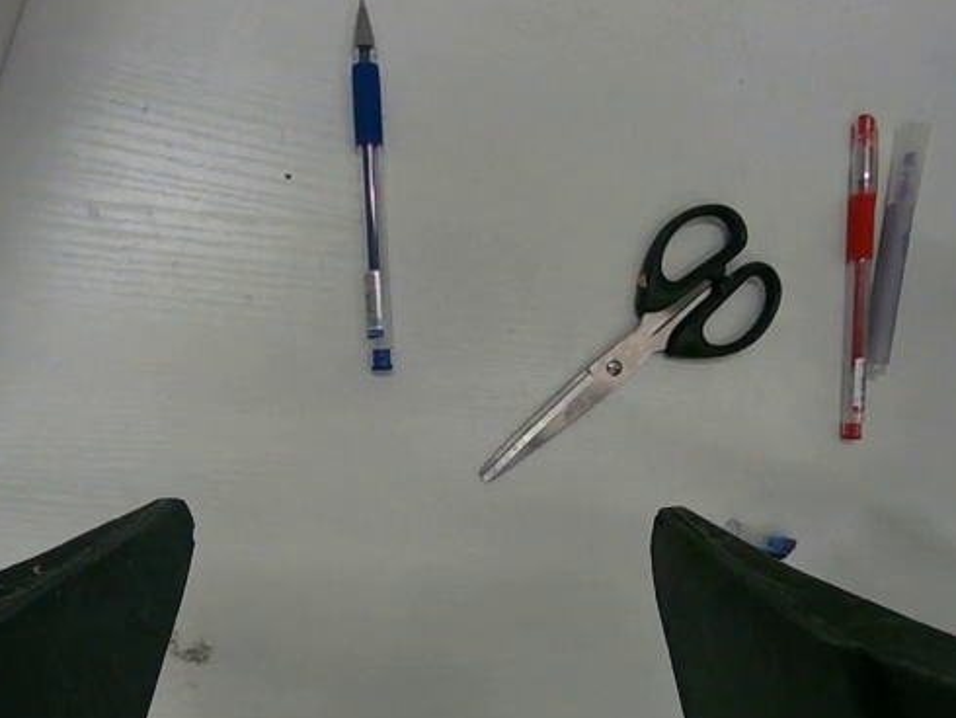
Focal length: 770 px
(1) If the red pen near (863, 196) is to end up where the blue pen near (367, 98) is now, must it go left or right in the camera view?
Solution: left
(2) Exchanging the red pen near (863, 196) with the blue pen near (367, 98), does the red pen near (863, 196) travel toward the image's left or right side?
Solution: left
